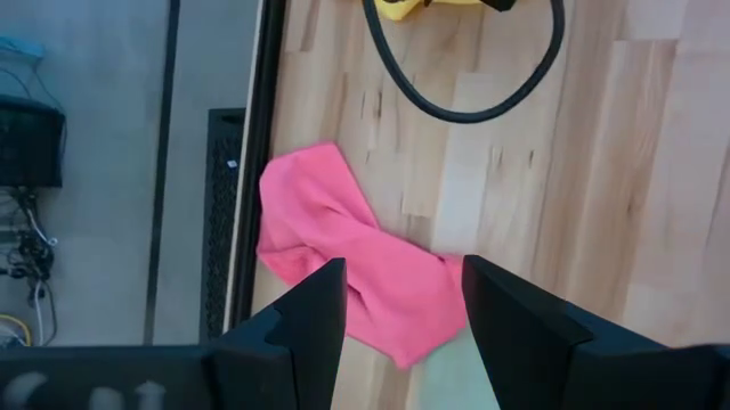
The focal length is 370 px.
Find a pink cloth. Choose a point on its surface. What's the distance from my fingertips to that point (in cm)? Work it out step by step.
Where the fingertips would meet: at (402, 273), depth ≈ 11.0 cm
Pink cloth: at (406, 311), depth ≈ 38.0 cm
Ahead = object depth - fingertip depth = 38.0 - 11.0 = 27.0 cm
Right of the fingertips ≈ 2.9 cm
Down from the fingertips ≈ 8.7 cm
Total distance = √(ahead² + right² + down²) = √(27.0² + 2.9² + 8.7²) = 28.5 cm
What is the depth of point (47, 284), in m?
2.26
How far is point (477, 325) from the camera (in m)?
0.09
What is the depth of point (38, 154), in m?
2.06
